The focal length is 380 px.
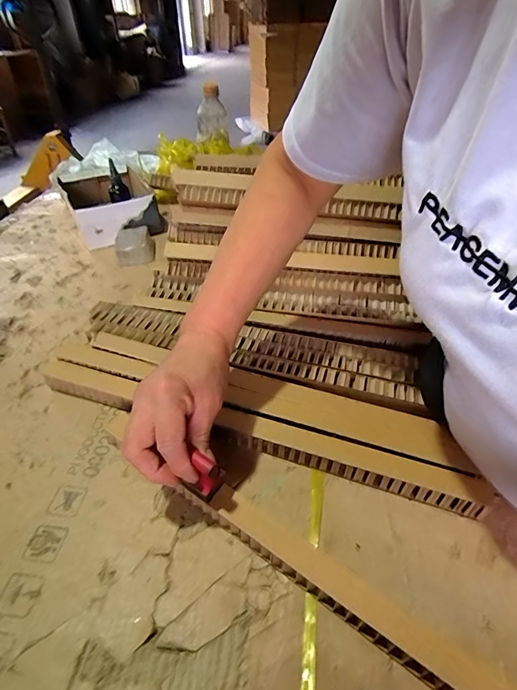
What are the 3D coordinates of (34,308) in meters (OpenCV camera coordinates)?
(-0.355, -0.058, 0.595)

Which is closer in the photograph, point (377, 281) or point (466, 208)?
point (466, 208)

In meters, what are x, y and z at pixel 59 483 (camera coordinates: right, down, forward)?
(-0.198, 0.138, 0.373)

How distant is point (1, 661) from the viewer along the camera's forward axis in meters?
0.271

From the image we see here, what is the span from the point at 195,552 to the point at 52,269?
22.59 inches

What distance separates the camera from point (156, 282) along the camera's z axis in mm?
594

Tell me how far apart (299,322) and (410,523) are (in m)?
0.283

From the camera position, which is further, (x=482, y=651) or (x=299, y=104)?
(x=299, y=104)

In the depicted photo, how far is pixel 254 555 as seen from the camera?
12.78 inches

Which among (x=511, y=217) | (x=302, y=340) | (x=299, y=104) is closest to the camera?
(x=511, y=217)

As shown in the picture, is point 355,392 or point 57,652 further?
point 355,392

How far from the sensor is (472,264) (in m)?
0.214

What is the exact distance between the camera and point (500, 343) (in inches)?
8.09

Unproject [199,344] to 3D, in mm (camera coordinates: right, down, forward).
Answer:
(-54, -1, 340)

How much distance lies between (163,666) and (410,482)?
0.809 ft

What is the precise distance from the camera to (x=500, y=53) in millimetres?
179

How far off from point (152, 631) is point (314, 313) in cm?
40.6

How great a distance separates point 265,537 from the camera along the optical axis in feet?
1.057

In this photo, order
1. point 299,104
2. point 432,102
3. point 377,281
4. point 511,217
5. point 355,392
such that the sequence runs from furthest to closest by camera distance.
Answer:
1. point 377,281
2. point 355,392
3. point 299,104
4. point 432,102
5. point 511,217

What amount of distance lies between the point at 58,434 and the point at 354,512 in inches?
12.75

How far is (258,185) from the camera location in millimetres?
378

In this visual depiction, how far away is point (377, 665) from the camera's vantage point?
27.1 centimetres

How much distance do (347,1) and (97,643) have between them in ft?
1.591
